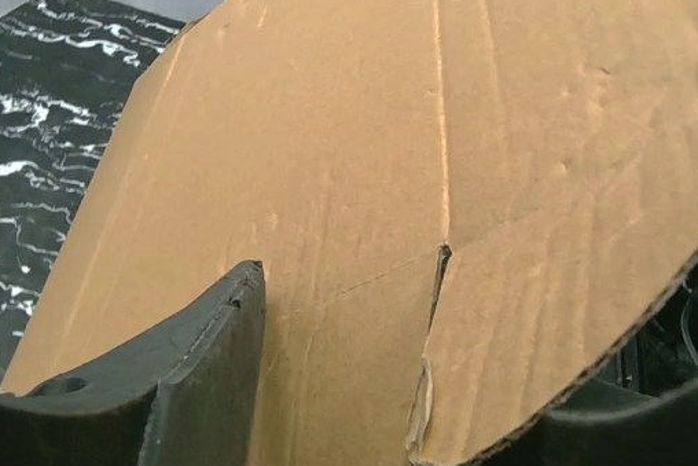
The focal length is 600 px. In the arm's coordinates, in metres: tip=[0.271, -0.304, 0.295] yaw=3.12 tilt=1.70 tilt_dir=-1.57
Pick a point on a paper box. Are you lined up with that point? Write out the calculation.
Paper box: at (390, 146)
Going straight down, the gripper lands at: (334, 277)
Offset right in the picture ~ 0.008 m
Offset up in the picture ~ 0.014 m
Picture right, in the arm's axes = (cos(yaw), sin(yaw)) = (cos(3.12), sin(3.12)) = (-1.000, 0.022)
Picture up, in the arm's axes = (-sin(yaw), cos(yaw)) = (-0.022, -1.000)
Move = offset right * picture right + offset up * picture up = 0.008 * (-1.000, 0.022) + 0.014 * (-0.022, -1.000) = (-0.008, -0.014) m
Goal = tip + move = (0.271, -0.304) + (-0.008, -0.014) = (0.263, -0.318) m
Distance to move = sqrt((-0.008)**2 + (-0.014)**2) = 0.016 m
Lined up (within 0.02 m)? 0.016 < 0.02, so yes
